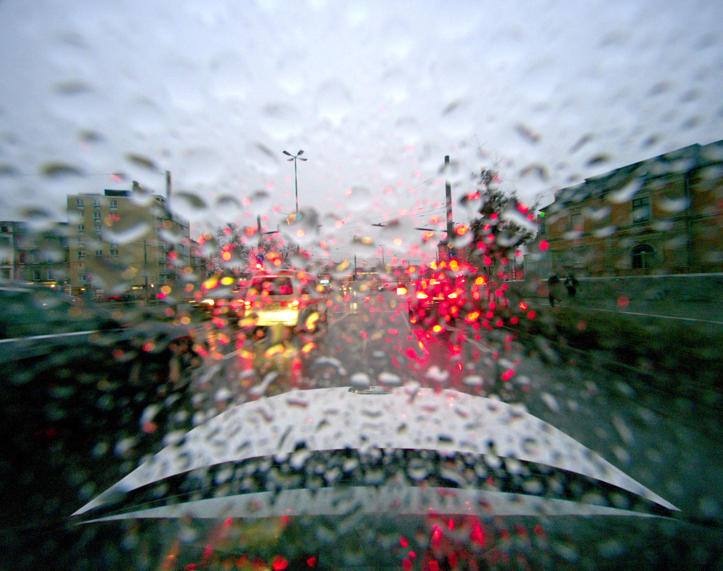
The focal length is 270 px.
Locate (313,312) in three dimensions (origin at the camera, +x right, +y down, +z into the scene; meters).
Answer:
(-2.05, 1.09, 10.39)

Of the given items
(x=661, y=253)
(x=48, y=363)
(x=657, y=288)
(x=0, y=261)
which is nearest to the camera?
(x=48, y=363)

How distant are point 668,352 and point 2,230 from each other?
9507cm

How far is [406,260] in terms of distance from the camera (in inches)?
801

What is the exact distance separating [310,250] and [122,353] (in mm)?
17255

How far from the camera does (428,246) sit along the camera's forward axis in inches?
791

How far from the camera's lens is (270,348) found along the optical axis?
8.42 m

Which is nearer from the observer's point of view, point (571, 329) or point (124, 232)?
point (571, 329)

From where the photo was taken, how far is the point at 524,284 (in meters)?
22.4

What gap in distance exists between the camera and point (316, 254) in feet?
65.1

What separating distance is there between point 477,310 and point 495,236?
4397 mm

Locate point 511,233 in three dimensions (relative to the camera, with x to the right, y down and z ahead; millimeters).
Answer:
(5912, -2050, 11065)

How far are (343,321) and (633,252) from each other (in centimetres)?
3444

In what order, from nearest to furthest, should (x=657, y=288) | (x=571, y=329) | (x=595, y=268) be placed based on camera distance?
1. (x=571, y=329)
2. (x=657, y=288)
3. (x=595, y=268)

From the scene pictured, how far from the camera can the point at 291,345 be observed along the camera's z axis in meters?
8.49

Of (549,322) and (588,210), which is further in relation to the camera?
(588,210)

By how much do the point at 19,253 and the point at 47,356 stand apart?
8778 cm

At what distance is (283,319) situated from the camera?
8608mm

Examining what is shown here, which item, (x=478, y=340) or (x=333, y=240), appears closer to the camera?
(x=478, y=340)

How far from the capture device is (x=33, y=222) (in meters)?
55.6

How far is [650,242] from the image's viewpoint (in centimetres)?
2743

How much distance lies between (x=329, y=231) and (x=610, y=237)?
31.8 metres

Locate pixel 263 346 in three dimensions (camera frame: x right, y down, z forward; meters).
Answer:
(-3.30, 1.97, 8.62)
